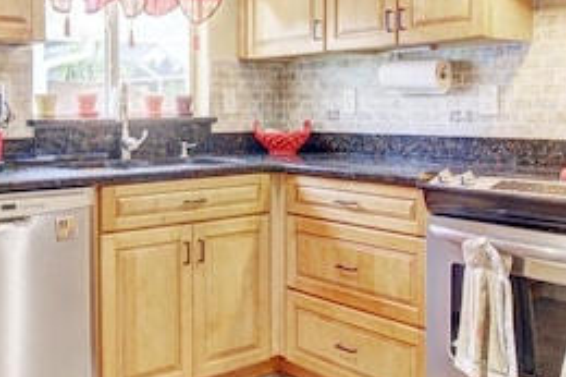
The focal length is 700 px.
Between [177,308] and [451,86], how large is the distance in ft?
5.04

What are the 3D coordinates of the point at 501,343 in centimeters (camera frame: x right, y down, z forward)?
(65, 46, 229)

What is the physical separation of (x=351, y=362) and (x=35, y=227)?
1361mm

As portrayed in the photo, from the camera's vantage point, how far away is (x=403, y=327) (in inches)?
107

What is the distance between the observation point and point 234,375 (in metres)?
3.13

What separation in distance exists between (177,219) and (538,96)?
1.53 meters

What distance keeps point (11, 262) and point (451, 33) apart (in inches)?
73.1

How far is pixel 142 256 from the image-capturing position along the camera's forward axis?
2705 millimetres

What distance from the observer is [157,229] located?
273 cm

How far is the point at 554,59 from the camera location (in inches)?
113

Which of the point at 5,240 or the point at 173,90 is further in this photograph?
the point at 173,90

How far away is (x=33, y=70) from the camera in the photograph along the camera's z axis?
9.86 feet

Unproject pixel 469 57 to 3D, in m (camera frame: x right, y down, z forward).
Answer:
(0.80, -0.58, 3.13)

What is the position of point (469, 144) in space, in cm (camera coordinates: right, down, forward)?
(79, -20, 314)

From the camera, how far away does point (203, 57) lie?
3623mm

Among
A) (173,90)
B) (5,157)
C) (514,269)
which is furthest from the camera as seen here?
(173,90)

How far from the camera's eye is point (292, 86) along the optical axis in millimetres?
3906

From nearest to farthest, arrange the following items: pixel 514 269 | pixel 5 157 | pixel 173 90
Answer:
pixel 514 269, pixel 5 157, pixel 173 90

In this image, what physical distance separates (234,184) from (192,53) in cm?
100

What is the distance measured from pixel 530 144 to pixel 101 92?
6.29ft

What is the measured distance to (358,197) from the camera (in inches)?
110

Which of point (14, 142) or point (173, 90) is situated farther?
point (173, 90)

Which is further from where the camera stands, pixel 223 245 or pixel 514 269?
pixel 223 245
